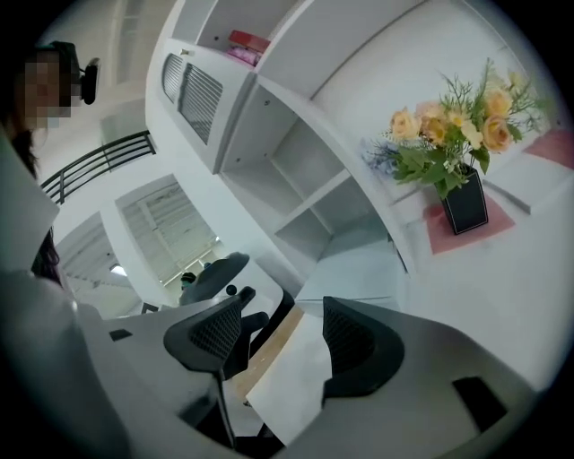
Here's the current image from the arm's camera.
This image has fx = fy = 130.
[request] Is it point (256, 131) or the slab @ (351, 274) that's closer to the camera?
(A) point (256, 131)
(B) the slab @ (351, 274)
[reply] (B)
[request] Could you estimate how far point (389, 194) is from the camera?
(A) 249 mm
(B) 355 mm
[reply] (B)
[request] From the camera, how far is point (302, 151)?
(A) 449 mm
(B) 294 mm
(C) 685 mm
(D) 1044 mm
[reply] (A)
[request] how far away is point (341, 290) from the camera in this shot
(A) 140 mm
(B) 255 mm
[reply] (B)
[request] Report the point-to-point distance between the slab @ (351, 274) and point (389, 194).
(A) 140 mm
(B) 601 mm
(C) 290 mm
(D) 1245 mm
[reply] (C)
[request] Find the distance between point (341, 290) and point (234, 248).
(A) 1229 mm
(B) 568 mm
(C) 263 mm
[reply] (A)
